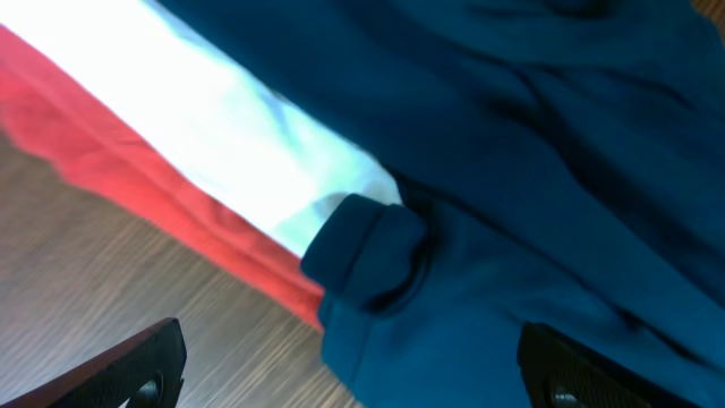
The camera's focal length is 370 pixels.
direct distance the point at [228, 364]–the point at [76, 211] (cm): 11.6
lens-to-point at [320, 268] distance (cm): 15.3
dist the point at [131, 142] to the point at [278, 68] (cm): 8.0
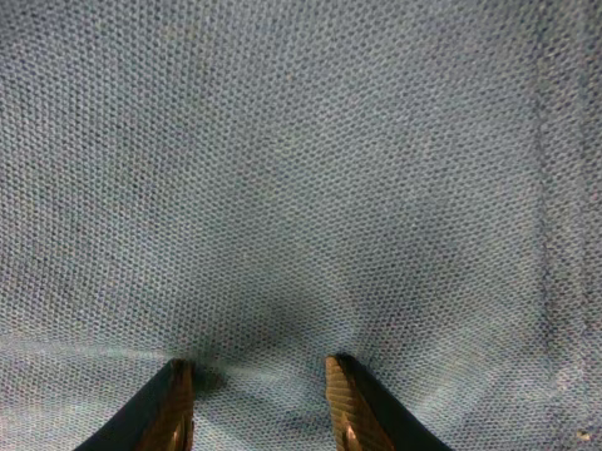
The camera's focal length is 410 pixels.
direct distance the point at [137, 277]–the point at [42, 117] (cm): 3.5
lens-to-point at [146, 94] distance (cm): 6.8
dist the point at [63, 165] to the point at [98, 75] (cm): 1.8
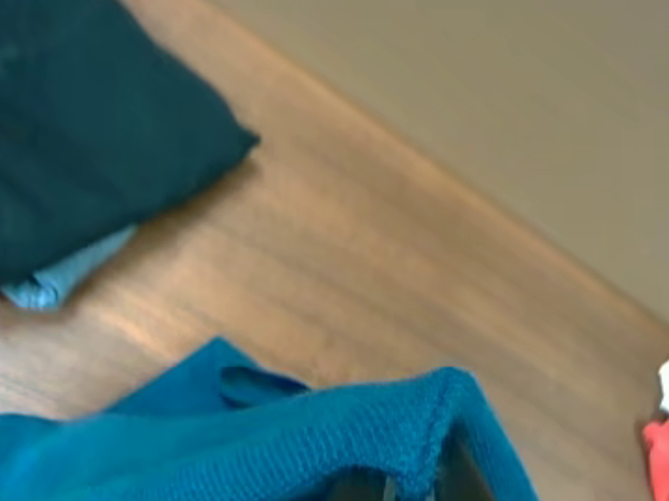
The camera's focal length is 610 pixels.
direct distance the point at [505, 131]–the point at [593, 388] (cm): 34.0
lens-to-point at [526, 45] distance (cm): 57.4
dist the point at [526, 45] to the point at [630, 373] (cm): 46.0
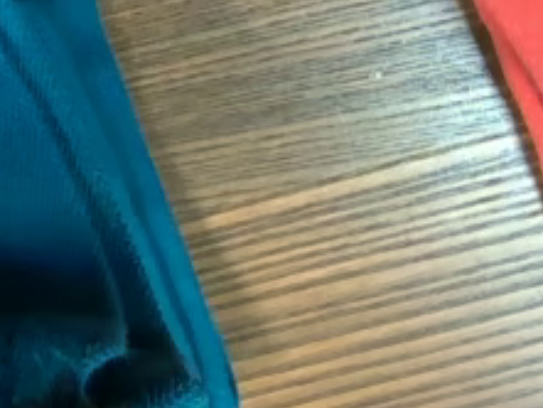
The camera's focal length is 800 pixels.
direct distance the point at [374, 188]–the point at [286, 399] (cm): 7.4
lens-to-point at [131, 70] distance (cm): 17.4
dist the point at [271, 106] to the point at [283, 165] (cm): 1.7
